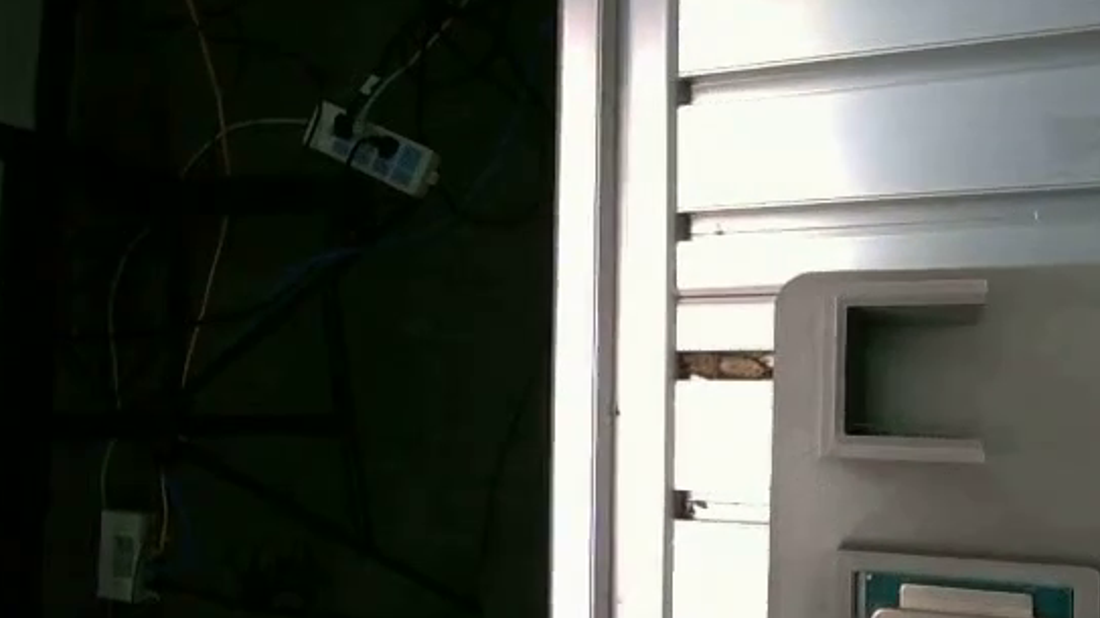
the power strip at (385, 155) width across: 73 mm
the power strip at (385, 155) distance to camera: 1153 mm
